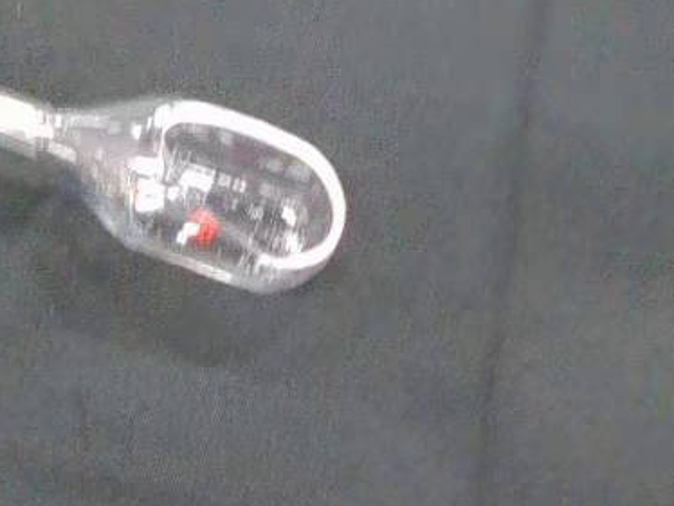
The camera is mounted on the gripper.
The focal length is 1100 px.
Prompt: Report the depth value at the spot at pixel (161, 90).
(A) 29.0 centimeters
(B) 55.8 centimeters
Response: A

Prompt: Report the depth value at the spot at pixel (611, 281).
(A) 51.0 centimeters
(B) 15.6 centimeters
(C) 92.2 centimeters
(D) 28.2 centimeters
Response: D

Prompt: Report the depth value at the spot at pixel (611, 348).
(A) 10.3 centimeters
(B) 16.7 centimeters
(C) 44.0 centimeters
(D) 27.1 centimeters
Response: D

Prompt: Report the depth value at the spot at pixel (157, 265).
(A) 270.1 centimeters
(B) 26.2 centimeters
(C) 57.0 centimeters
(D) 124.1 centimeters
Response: B

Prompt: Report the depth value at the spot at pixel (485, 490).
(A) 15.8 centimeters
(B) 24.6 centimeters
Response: B

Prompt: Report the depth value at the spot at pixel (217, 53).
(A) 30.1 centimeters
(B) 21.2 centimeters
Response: A

